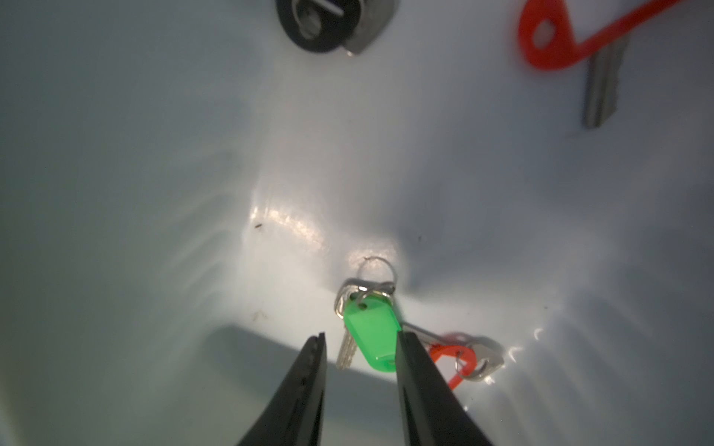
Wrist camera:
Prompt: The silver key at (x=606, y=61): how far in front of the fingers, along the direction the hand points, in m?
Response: 0.02

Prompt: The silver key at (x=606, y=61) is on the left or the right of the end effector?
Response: right

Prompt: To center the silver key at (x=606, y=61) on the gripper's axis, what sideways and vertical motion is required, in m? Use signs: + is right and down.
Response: 0.07, -0.09

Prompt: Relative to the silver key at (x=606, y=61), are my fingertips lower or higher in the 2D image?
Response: lower

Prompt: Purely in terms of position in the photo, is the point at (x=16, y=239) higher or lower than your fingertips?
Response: higher

